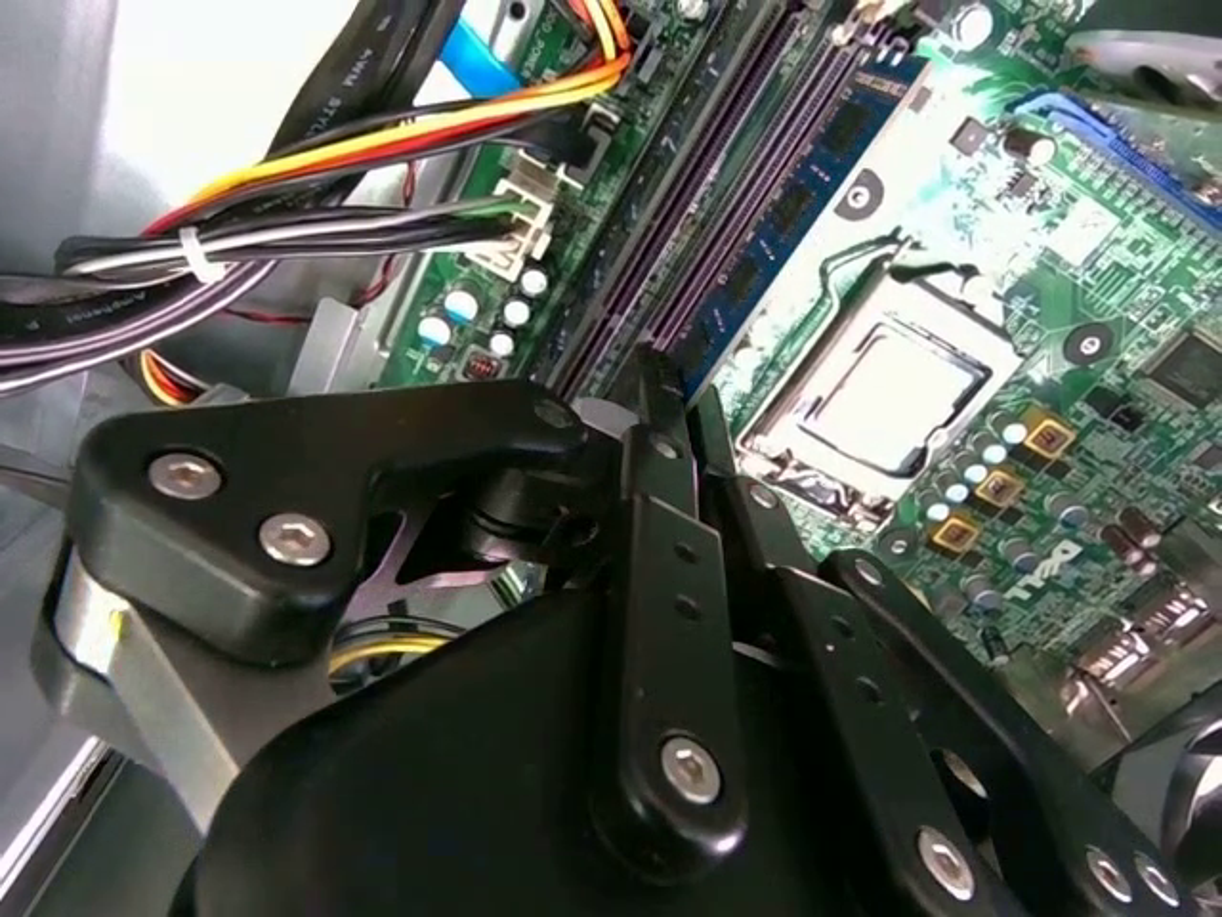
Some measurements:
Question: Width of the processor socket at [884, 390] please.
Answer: Approximately 6.5 centimeters

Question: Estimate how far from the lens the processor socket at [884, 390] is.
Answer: Approximately 19.3 centimeters

